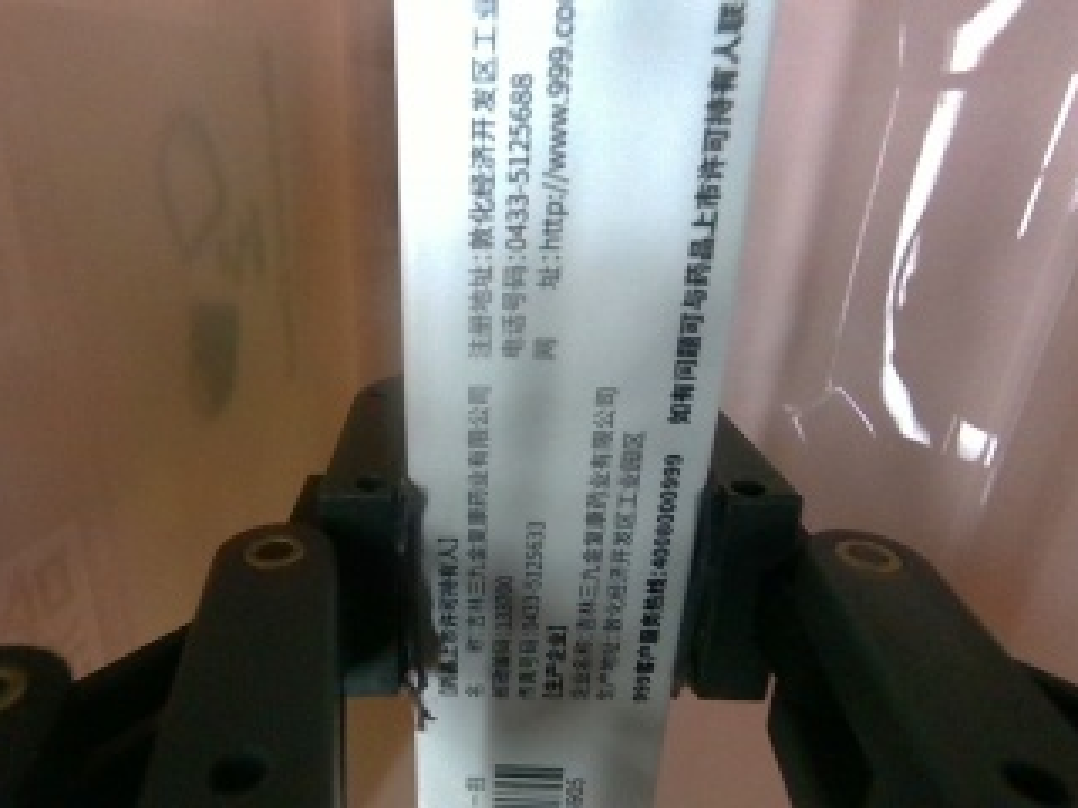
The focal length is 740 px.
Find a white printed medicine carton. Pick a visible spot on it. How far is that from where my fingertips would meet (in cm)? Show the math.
Where the fingertips would meet: at (511, 446), depth ≈ 11.2 cm
White printed medicine carton: at (557, 338), depth ≈ 6.7 cm
Forward = object depth − fingertip depth = 6.7 − 11.2 = -4.5 cm
Right of the fingertips ≈ 0.1 cm
Down from the fingertips ≈ -1.2 cm
Total distance = √(forward² + right² + down²) = √((-4.5)² + 0.1² + (-1.2)²) = 4.7 cm
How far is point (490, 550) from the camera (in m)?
0.076
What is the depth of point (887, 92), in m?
0.134
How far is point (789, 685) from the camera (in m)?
0.072
